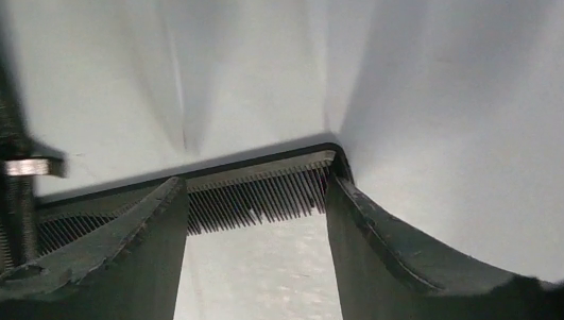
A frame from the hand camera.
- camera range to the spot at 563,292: 4.2 cm
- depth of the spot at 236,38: 12.9 cm
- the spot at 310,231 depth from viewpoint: 16.5 cm
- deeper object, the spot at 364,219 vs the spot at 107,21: the spot at 107,21
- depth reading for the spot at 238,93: 13.9 cm
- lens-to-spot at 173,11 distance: 12.7 cm
